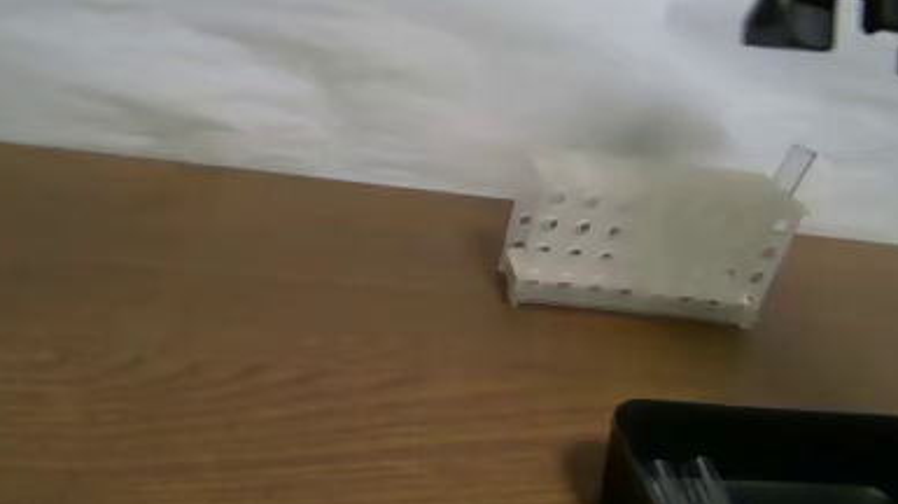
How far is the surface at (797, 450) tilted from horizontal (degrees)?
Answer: About 84 degrees.
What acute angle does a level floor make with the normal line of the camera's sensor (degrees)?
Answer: About 27 degrees.
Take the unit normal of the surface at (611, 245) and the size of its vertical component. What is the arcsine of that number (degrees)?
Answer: About 1 degree.
